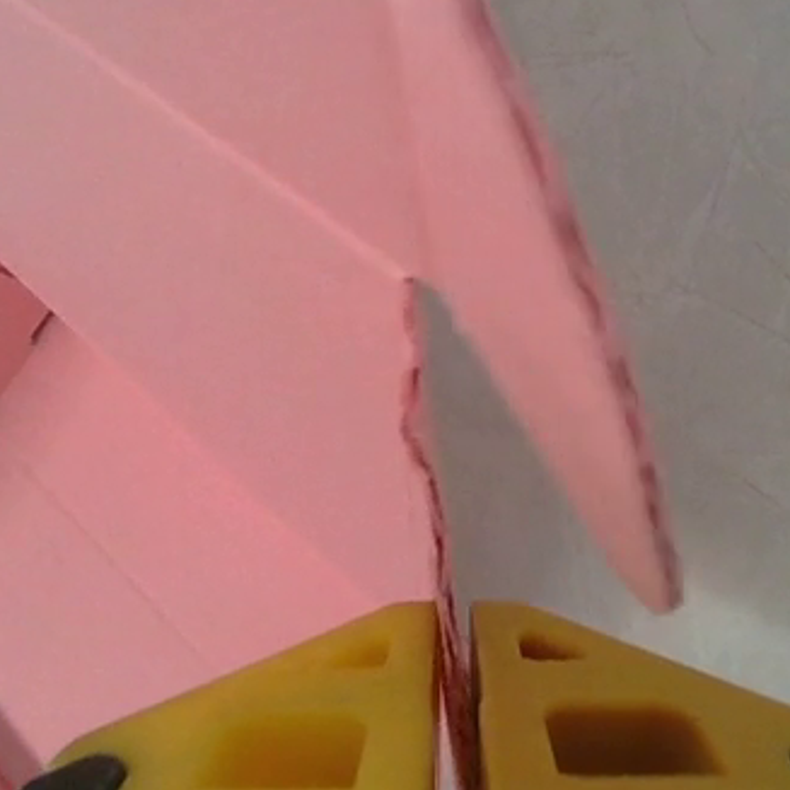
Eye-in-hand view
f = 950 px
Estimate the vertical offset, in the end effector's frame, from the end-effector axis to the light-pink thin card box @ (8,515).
85mm down
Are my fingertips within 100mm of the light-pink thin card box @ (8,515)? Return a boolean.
false
